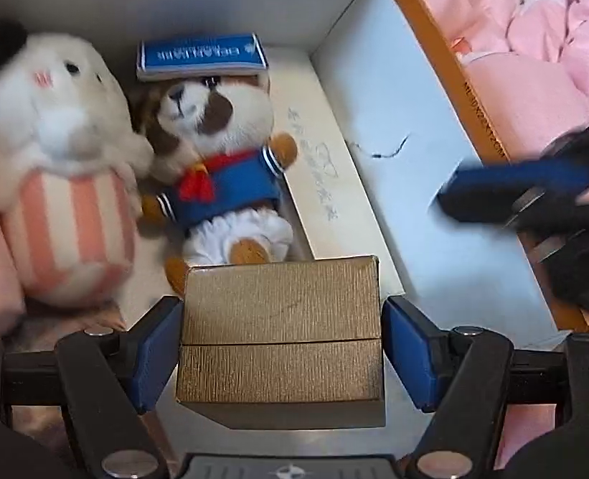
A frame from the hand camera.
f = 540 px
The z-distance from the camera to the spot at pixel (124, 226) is 19 centimeters.
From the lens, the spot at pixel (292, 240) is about 23 centimeters away.
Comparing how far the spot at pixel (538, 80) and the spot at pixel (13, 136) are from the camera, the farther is the spot at pixel (538, 80).
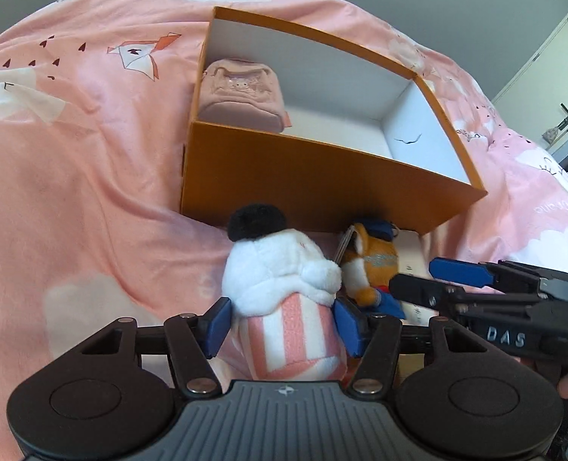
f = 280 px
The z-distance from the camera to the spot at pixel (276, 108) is 24 centimeters.
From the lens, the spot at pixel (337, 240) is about 27 centimeters away.
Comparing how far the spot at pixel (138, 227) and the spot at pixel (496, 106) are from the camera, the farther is the spot at pixel (496, 106).
